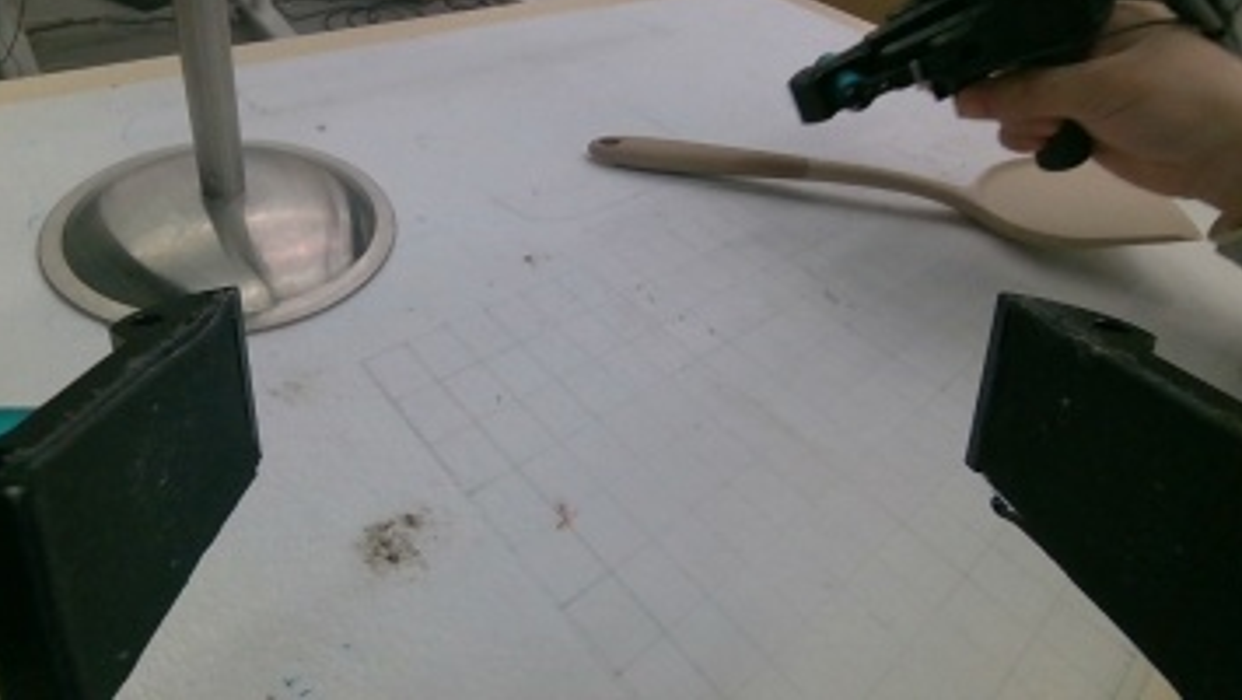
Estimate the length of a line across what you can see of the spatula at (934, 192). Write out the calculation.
Real size ≈ 36.8 cm
Opposite edges: (591, 158), (1187, 217)
Size in pixels = √((1187 - 591)² + (217 - 158)²) = 599 px
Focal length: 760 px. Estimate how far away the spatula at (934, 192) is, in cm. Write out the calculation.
Distance from the camera = focal length · real size / size in pixels = 760 · 36.8 / 599 = 46.7 cm
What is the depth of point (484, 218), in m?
0.378
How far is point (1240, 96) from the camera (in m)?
0.319
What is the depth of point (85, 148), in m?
0.380
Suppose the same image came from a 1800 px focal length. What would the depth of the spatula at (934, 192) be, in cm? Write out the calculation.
Distance from the camera = focal length · real size / size in pixels = 1800 · 36.8 / 599 = 110.6 cm
